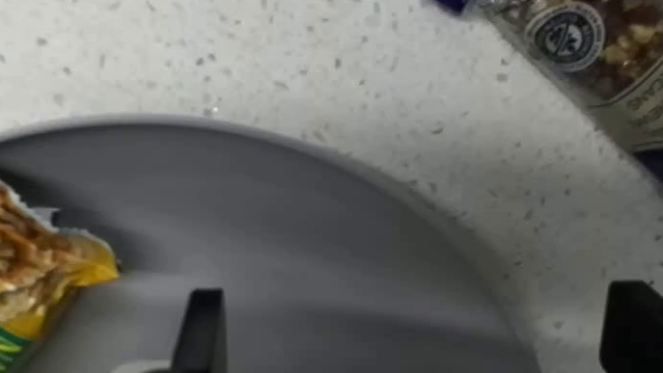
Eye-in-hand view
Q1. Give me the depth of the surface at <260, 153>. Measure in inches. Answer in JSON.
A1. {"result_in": 7.7}

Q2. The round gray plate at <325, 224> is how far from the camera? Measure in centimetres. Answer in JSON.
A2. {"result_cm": 21.1}

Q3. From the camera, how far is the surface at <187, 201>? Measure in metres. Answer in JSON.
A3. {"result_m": 0.203}

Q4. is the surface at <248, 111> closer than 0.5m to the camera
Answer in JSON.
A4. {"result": true}

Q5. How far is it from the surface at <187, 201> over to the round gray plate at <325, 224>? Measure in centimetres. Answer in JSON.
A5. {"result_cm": 4.1}

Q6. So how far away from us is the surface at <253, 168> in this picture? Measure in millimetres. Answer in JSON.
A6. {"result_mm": 200}

